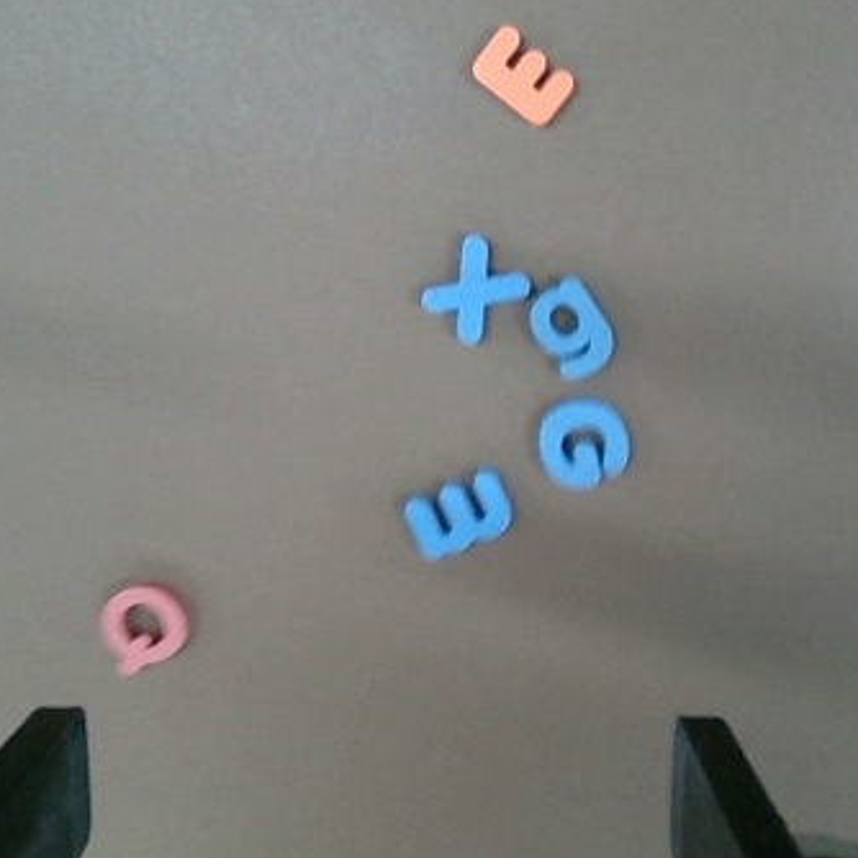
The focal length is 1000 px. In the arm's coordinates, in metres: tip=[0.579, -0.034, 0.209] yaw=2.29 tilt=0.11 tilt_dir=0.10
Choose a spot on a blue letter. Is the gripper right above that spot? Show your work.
Blue letter: at (581, 437)
Going straight down, the gripper lands at: (454, 450)
Gap right in the image ≈ 0.047 m
Gap up in the image ≈ 0.005 m
Image right, in the arm's axes = (cos(yaw), sin(yaw)) = (cos(2.29), sin(2.29)) = (-0.659, 0.752)
Image up, in the arm's axes = (-sin(yaw), cos(yaw)) = (-0.752, -0.659)
Move = gap right × image right + gap up × image up = 0.047 × (-0.659, 0.752) + 0.005 × (-0.752, -0.659) = (-0.035, 0.032) m
Target = tip + move = (0.579, -0.034) + (-0.035, 0.032) = (0.544, -0.002) m
Distance to move = √((-0.035)² + 0.032²) = 0.047 m
Lined up (within 0.02 m)? 0.047 ≥ 0.02, so no
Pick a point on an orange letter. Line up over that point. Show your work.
Orange letter: at (535, 93)
Going straight down, the gripper lands at: (454, 450)
Gap right in the image ≈ 0.030 m
Gap up in the image ≈ 0.127 m
Image right, in the arm's axes = (cos(yaw), sin(yaw)) = (cos(2.29), sin(2.29)) = (-0.659, 0.752)
Image up, in the arm's axes = (-sin(yaw), cos(yaw)) = (-0.752, -0.659)
Move = gap right × image right + gap up × image up = 0.030 × (-0.659, 0.752) + 0.127 × (-0.752, -0.659) = (-0.115, -0.061) m
Target = tip + move = (0.579, -0.034) + (-0.115, -0.061) = (0.464, -0.095) m
Distance to move = √((-0.115)² + (-0.061)²) = 0.130 m
Lined up to begin with (within 0.02 m)? 0.130 ≥ 0.02, so no
